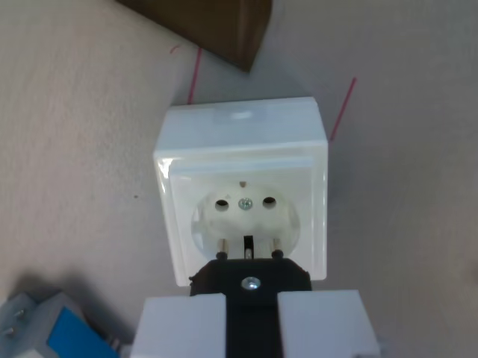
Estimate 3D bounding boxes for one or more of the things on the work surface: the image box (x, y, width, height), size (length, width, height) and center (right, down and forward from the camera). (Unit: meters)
- white power socket: [154, 98, 174, 188]; [0.060, 0.058, 0.052]; [0.003, 0.002, 0.182] m

